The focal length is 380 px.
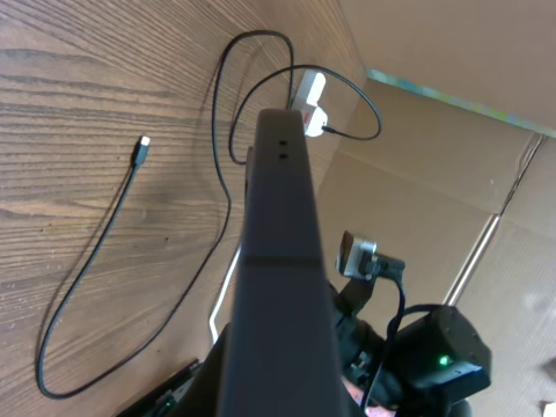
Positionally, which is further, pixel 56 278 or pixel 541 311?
pixel 541 311

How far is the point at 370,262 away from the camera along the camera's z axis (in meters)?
0.367

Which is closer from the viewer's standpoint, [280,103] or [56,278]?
[56,278]

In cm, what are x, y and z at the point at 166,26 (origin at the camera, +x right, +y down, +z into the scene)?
(-10.1, -16.4, 33.2)

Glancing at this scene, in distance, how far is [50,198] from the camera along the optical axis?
29.8 centimetres

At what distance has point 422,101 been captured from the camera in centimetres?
100.3

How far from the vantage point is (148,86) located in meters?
0.344

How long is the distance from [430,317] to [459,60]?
1.833ft

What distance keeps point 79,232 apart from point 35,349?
0.416 ft

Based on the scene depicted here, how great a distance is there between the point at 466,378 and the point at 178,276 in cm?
38.5

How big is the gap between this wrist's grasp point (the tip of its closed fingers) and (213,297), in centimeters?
64.9

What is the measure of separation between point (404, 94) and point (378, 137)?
12.9 centimetres

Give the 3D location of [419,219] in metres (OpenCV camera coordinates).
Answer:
(0.372, 0.029, 1.012)

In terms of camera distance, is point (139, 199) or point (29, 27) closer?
point (29, 27)

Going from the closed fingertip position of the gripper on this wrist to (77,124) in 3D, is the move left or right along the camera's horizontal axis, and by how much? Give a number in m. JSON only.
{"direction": "left", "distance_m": 0.155}

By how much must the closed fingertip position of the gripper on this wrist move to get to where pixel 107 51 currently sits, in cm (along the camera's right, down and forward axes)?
(-12.9, -15.8, 19.4)

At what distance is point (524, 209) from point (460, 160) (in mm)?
184

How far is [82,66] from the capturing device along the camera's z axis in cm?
27.5

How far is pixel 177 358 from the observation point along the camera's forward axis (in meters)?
0.685

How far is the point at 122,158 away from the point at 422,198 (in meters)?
0.842

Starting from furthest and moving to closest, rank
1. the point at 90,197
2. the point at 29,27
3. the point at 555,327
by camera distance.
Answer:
the point at 555,327 > the point at 90,197 > the point at 29,27

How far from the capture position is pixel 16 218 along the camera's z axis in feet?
0.909

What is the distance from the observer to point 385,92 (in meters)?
1.035

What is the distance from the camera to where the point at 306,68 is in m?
0.647

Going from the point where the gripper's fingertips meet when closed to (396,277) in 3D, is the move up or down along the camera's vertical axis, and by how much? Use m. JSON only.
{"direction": "down", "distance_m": 0.035}

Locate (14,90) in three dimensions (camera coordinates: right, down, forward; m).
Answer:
(-0.174, -0.078, 0.238)

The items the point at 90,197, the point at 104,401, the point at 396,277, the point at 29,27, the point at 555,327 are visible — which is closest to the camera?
the point at 104,401
